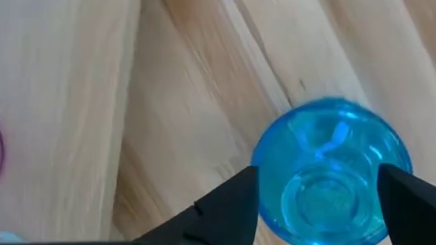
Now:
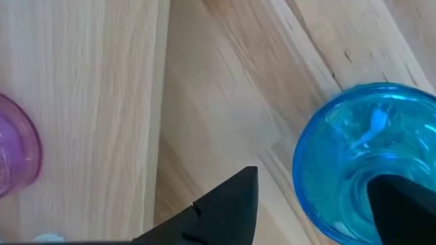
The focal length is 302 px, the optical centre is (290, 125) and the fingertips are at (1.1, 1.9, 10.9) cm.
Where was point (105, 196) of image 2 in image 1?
[65, 199]
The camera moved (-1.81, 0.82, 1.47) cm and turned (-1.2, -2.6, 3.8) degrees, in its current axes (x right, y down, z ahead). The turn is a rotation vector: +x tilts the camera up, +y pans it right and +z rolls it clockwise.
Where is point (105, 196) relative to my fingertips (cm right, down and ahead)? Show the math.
Match in image 1: (65, 199)
Lens distortion: small, but the shift is too small to rely on once the turn is undone
Estimated depth ≈ 16.7 cm
Right of the camera ≈ -10.4 cm
Down from the camera ≈ 3.9 cm
From the fingertips = (right, down, depth) - fingertips = (-10.4, 3.9, 16.7) - (1.1, 1.9, 10.9) = (-11.5, 2.0, 5.8) cm
Between the fingers? no
